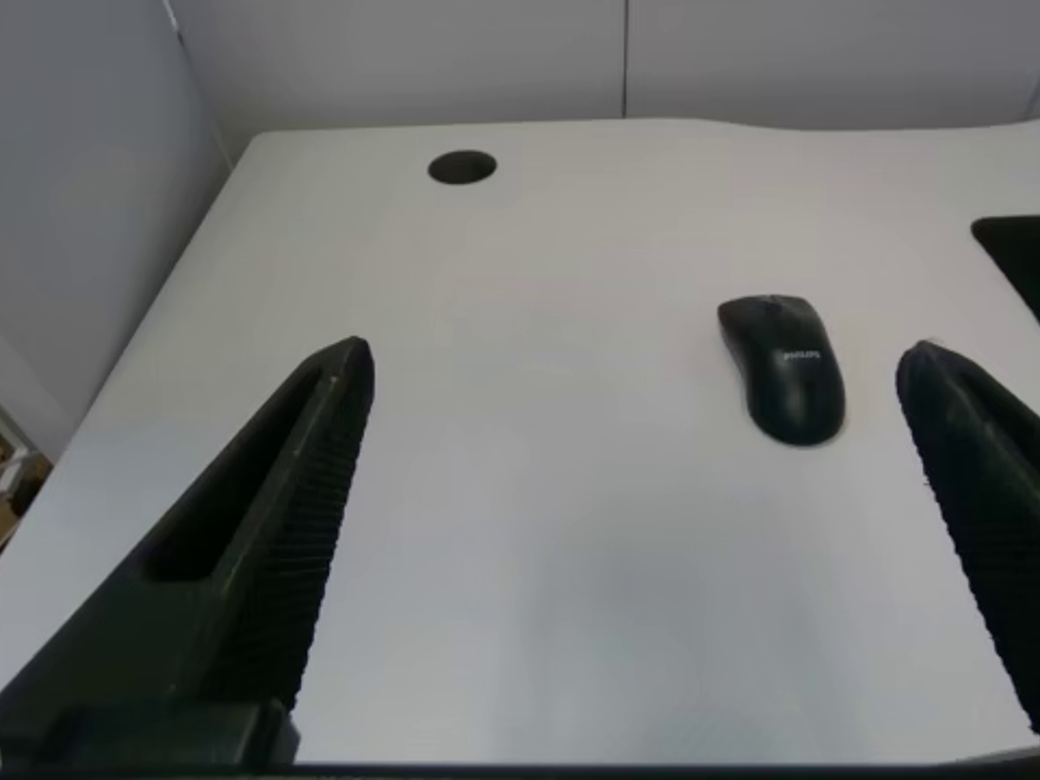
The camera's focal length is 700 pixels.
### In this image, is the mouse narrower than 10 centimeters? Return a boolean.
True

